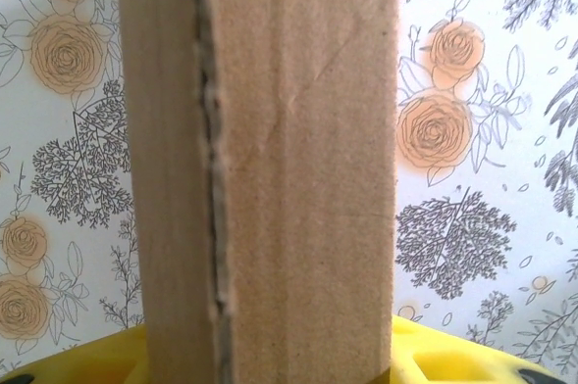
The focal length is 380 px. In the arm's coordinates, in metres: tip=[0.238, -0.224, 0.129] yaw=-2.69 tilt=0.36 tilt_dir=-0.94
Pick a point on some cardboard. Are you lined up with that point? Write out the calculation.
Cardboard: at (260, 58)
Spot straight below the gripper: (274, 331)
Offset right in the image ~ 0.001 m
Offset up in the image ~ 0.056 m
Image right, in the arm's axes = (cos(yaw), sin(yaw)) = (cos(-2.69), sin(-2.69)) = (-0.900, -0.436)
Image up, in the arm's axes = (-sin(yaw), cos(yaw)) = (0.436, -0.900)
Move = offset right * image right + offset up * image up = 0.001 * (-0.900, -0.436) + 0.056 * (0.436, -0.900) = (0.024, -0.051) m
Goal = tip + move = (0.238, -0.224) + (0.024, -0.051) = (0.262, -0.275) m
Distance to move = sqrt(0.024**2 + (-0.051)**2) = 0.056 m
Lined up (within 0.02 m)? 0.056 >= 0.02, so no
